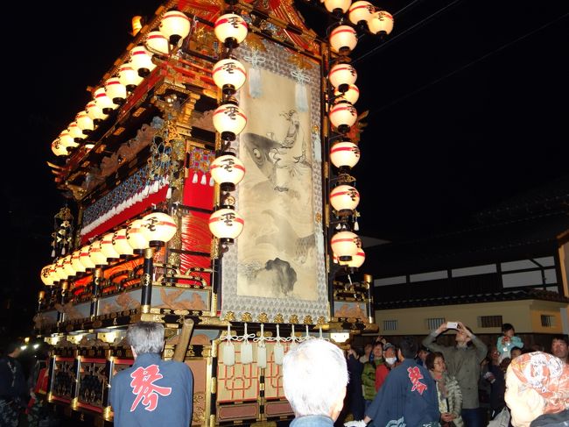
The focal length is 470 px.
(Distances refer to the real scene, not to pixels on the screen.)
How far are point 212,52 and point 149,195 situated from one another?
3.28m

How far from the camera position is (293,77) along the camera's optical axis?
9.84 m

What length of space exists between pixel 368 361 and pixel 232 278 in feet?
15.1

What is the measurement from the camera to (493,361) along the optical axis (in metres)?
10.3

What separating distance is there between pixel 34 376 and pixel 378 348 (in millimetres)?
9453

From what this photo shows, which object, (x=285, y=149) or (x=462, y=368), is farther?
(x=285, y=149)

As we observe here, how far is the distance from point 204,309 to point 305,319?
2088 mm

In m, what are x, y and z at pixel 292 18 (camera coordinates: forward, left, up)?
(10.16, -0.18, 4.24)

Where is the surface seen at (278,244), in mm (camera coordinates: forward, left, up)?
(8734, 107, -575)

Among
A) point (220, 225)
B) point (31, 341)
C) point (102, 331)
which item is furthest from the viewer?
point (31, 341)

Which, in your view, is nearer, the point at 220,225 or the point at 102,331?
the point at 220,225

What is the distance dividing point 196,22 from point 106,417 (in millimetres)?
7183

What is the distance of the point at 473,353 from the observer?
7.72 meters

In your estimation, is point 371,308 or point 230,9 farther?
point 371,308

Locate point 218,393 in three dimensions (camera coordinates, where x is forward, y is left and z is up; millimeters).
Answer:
(7633, 1083, -2941)

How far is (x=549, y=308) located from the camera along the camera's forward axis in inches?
719

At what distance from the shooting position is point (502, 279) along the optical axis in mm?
20266

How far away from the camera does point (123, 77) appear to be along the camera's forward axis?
888 cm

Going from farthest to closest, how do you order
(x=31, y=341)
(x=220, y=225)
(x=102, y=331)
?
(x=31, y=341) > (x=102, y=331) > (x=220, y=225)

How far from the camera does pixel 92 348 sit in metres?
9.66

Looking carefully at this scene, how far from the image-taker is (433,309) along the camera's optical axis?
2094 centimetres

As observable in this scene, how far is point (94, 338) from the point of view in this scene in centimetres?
970

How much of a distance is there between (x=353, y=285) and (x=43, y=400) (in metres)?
8.88
